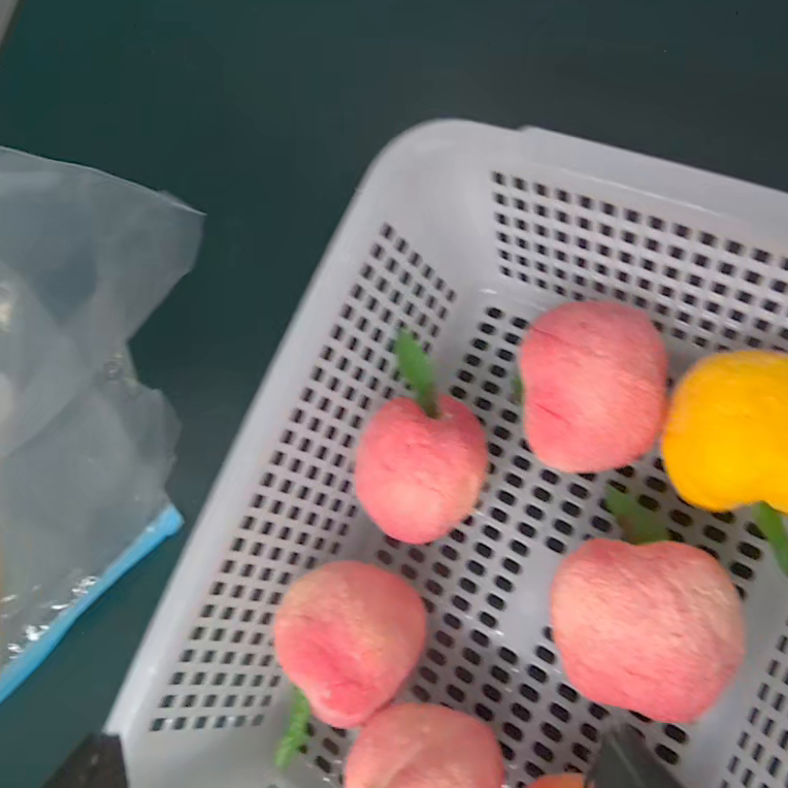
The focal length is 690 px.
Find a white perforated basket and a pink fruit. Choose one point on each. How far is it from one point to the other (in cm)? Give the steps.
White perforated basket: at (491, 223), depth ≈ 34.7 cm
Pink fruit: at (594, 356), depth ≈ 30.0 cm
Gap in the image plane ≈ 7.2 cm
Depth gap = 34.7 − 30.0 = 4.7 cm
Distance = √(gap in the image plane² + depth gap²) = √(7.2² + 4.7²) = 8.6 cm
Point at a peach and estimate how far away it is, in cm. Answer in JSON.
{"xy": [643, 601], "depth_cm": 27.3}
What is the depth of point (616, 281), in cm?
33.2
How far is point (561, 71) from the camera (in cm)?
43.2
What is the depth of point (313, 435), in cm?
34.1
